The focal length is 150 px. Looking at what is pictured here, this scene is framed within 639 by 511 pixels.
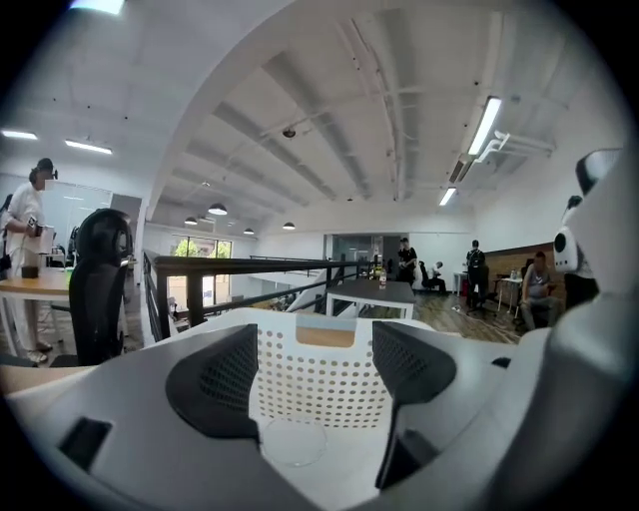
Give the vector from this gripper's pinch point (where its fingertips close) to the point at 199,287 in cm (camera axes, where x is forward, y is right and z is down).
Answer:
(47.0, -56.1, 11.4)

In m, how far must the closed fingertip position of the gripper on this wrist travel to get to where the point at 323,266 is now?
1.541

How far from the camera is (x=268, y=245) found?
7.534m

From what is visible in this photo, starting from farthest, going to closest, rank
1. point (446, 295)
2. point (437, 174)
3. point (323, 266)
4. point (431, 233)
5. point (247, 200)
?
point (247, 200), point (431, 233), point (446, 295), point (437, 174), point (323, 266)

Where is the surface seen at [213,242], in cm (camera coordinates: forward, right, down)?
(629.5, -501.4, -46.7)

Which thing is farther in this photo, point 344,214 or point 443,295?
point 344,214

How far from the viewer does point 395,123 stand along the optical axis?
6.604ft

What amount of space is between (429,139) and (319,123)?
7.467ft

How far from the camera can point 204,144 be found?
281.0 cm

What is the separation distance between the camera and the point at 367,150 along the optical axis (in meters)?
3.174

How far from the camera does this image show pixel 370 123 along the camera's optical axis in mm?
2329

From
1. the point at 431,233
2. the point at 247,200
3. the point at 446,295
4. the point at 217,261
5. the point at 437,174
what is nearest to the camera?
the point at 217,261

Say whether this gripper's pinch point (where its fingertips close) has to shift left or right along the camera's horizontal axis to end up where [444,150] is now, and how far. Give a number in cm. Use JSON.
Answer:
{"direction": "right", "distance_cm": 278.4}

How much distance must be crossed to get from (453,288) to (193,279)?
6640 mm

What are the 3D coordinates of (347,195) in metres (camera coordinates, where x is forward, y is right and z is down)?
(6.112, 1.245, -2.422)

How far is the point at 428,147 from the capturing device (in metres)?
2.450

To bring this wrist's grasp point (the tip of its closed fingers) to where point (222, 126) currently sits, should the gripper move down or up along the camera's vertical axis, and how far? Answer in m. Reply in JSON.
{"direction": "up", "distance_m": 2.815}

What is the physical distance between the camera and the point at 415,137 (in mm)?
2294

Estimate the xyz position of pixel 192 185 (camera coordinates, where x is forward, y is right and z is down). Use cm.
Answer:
(411.2, -445.3, -235.6)

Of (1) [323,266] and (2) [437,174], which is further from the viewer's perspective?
(2) [437,174]

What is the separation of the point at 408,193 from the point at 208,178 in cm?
711.0

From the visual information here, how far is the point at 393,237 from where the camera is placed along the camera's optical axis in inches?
224.72

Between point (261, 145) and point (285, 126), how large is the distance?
0.778 m

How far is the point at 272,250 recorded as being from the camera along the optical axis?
7458 millimetres

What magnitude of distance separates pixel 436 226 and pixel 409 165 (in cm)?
278.5

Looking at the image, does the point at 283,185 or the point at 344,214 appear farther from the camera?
the point at 344,214

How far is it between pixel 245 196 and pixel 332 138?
171.40 inches
